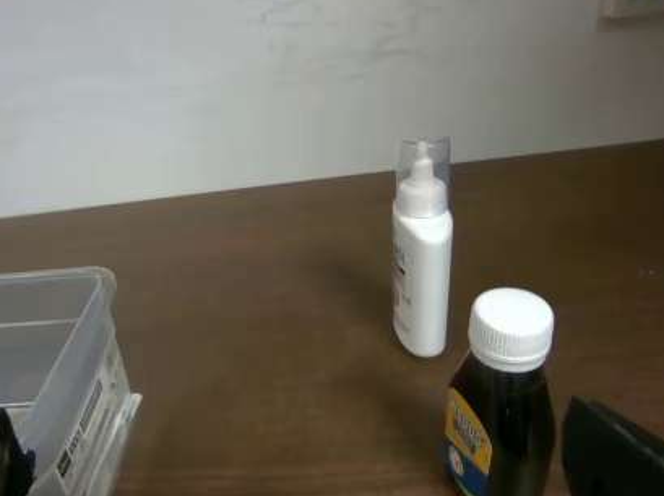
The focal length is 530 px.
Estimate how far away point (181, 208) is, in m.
0.609
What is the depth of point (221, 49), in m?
0.563
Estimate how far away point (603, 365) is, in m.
0.325
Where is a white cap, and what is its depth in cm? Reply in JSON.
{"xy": [512, 316], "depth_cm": 20.3}
